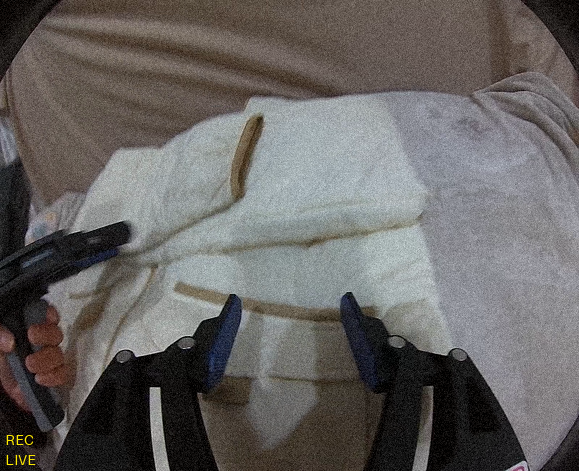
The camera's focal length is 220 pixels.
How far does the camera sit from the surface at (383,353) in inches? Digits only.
2.8

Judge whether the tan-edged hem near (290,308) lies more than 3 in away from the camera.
yes

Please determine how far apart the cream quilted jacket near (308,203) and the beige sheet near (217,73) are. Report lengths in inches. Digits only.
12.8

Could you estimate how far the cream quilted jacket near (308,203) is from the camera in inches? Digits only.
6.5

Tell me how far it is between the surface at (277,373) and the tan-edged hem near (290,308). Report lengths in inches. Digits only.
1.8

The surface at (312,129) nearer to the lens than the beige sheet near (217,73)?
yes

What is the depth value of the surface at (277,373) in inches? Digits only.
4.8

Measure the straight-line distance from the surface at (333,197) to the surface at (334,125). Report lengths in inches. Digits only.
4.3

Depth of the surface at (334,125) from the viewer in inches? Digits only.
8.4

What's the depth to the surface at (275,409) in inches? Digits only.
4.2

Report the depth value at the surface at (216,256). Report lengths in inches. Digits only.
6.9

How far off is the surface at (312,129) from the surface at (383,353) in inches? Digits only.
8.7

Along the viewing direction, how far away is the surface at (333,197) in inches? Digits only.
6.3

